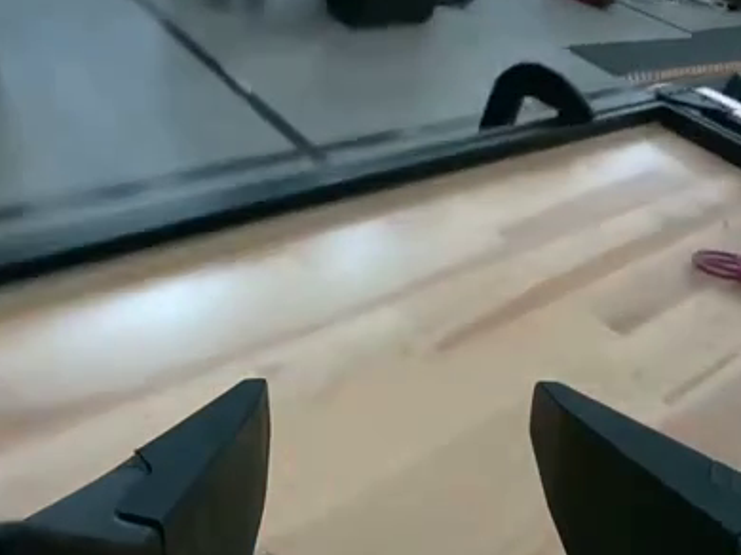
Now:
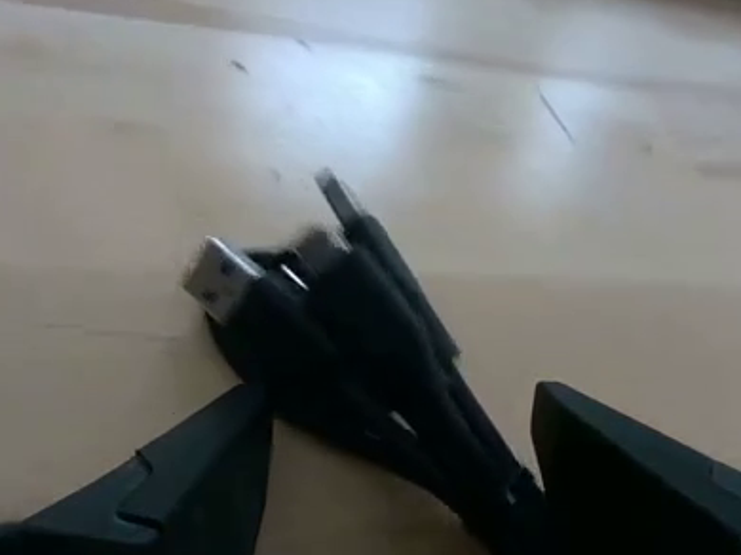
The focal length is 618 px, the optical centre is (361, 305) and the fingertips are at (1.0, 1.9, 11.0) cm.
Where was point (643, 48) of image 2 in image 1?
[385, 263]
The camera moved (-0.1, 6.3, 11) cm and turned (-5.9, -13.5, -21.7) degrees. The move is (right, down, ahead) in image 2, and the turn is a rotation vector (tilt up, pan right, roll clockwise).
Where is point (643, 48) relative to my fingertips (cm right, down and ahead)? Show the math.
Same point in image 1: (385, 263)
Lens distortion: small
Without the rotation = (385, 263) rotated by (5.9, 13.5, 21.7) degrees = (560, 238)
Shift in y = 238 - 48 = 190 px
Pixels from centre = 238 - 305 = -67 px
Depth = (focal length * move down - pixels from centre * move ahead) / shift = (618 * 6.3 - (-67) * 11) / 190 = (3893.4 - (-737)) / 190 = 4630.4 / 190 = 24.4 cm
Right of the camera ~ 11.3 cm
Down from the camera ~ -10.3 cm
From the fingertips = (right, down, depth) - fingertips = (11.3, -10.3, 24.4) - (1.0, 1.9, 11.0) = (10.3, -12.2, 13.4) cm
Between the fingers? no
